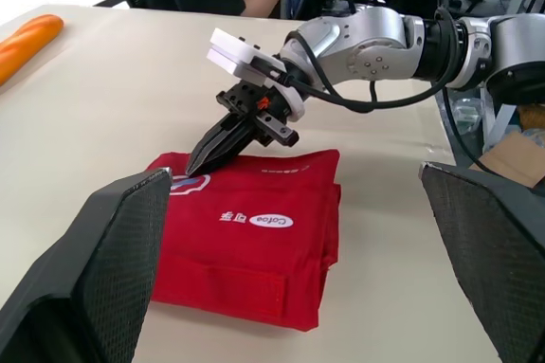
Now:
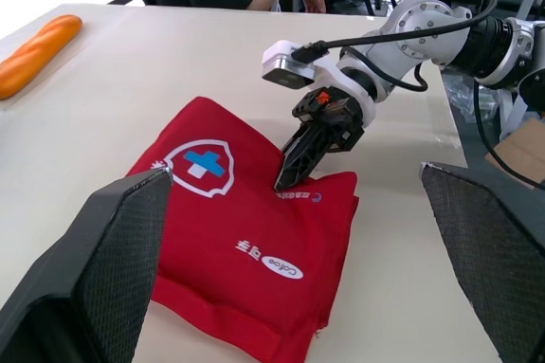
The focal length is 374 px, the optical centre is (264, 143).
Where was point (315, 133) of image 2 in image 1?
moved
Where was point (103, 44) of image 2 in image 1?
[85, 46]
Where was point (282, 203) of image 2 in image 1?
moved
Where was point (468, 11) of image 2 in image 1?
moved
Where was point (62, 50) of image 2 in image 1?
[40, 51]
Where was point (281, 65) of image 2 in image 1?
moved
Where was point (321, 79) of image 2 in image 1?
moved
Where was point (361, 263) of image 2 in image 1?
[353, 279]
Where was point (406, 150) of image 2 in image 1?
[397, 160]
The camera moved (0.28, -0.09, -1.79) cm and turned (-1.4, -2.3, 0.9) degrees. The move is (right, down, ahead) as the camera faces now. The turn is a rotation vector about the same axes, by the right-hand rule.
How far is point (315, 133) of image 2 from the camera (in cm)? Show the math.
Same point in image 1: it moved, so can't triangulate
Depth ~ 34.4 cm
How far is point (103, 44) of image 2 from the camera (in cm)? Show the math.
Same point in image 1: (85, 46)
Lens distortion: small
With the camera's turn undone = (85, 46) rotated by (1.4, 2.3, -0.9) degrees = (100, 41)
Shift in x = 100 - 103 = -3 px, too small to triangulate
Depth ~ 64.8 cm
